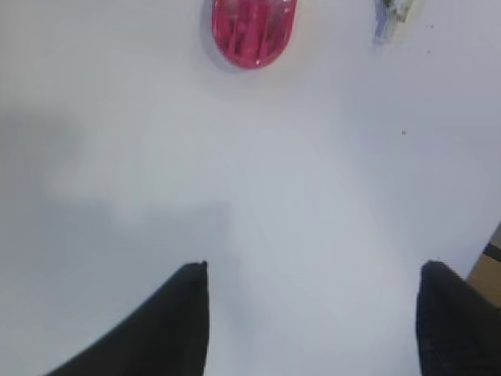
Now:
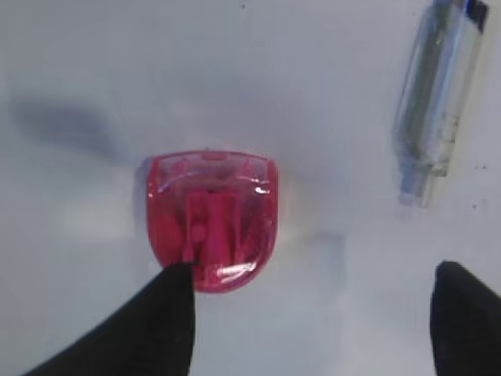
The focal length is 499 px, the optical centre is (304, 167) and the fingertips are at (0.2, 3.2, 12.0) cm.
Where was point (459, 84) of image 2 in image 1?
out of view
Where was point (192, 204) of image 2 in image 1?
[242, 7]
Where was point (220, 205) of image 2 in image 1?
[258, 12]
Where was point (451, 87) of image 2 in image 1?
out of view
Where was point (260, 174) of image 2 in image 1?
out of view
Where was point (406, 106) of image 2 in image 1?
out of view
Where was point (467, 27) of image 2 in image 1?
out of view
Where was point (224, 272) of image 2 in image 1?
[252, 57]
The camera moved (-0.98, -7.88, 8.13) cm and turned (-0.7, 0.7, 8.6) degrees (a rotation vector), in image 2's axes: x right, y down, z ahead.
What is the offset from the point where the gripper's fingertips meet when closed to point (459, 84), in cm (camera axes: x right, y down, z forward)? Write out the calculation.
In image 1: out of view, so can't triangulate
Estimated depth ≈ 14.2 cm
Right of the camera = (x - centre x) × depth / focal length = (459 - 304) × 14.2 / 499 = 4.4 cm
Down from the camera = (y - centre y) × depth / focal length = (84 - 167) × 14.2 / 499 = -2.4 cm
From the fingertips = (right, down, depth) - fingertips = (4.4, -2.4, 14.2) - (0.2, 3.2, 12.0) = (4.2, -5.6, 2.2) cm
Between the fingers? no
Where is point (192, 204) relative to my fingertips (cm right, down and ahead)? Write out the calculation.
In image 1: (242, 7)
Lens distortion: small
Without the rotation = (242, 7) rotated by (0.7, -0.7, -8.6) degrees = (212, 12)
Parallax in y = 12 - 204 = -192 px
Pixels from centre = 12 - 167 = -155 px
Depth = (focal length × move down - pixels from centre × move ahead) / parallax = (499 × (-7.88) - (-155) × 8.13) / (-192) = (-3932.12 - (-1260.15)) / (-192) = -2671.97 / (-192) = 13.9 cm
Right of the camera = (x - centre x) × depth / focal length = (192 - 304) × 13.9 / 499 = -3.1 cm
Down from the camera = (y - centre y) × depth / focal length = (204 - 167) × 13.9 / 499 = 1.0 cm
From the fingertips = (right, down, depth) - fingertips = (-3.1, 1.0, 13.9) - (0.2, 3.2, 12.0) = (-3.3, -2.2, 1.9) cm
Between the fingers? no
